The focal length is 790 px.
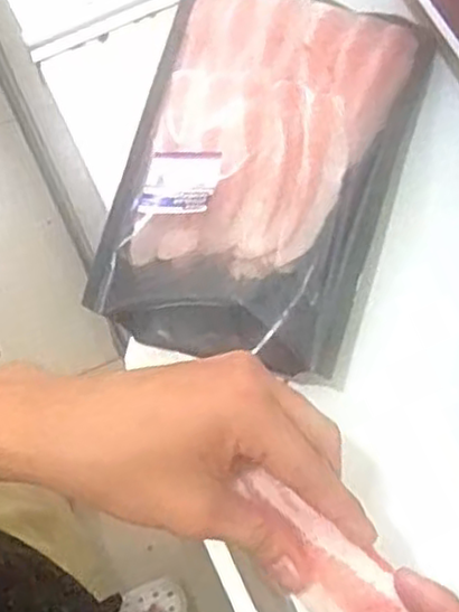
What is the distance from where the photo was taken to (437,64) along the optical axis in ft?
1.915

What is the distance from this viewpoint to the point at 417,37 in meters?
0.590

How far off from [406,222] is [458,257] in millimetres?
41

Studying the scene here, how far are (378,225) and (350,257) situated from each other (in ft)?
0.106

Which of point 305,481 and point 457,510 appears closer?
point 305,481

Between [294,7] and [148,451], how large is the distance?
38.9cm

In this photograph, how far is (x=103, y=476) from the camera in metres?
0.326

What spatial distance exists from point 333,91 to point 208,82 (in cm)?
8.9

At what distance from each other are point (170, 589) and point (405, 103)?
1.071 meters

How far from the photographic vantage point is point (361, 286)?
1.691 feet

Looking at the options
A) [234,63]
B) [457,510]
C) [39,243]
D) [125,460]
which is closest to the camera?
[125,460]

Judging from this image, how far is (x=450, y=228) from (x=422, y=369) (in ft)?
0.328

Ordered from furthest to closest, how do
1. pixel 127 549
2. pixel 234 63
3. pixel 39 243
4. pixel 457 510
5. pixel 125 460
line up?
pixel 39 243 → pixel 127 549 → pixel 234 63 → pixel 457 510 → pixel 125 460

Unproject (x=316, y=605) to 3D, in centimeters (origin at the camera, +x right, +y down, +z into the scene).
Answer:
(3.8, 13.3, 36.1)

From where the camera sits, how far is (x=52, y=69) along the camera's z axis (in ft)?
1.943

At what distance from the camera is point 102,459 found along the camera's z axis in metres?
0.326

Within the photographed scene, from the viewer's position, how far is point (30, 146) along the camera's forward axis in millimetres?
1614

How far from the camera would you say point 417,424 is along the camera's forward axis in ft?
1.679

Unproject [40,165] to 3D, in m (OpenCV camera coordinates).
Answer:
(-0.395, -0.295, 1.627)

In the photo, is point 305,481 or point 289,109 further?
point 289,109

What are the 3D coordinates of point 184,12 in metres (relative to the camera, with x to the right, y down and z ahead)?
(-0.034, -0.222, 0.582)

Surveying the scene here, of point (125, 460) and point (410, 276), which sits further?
point (410, 276)

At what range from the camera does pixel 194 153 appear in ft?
1.750
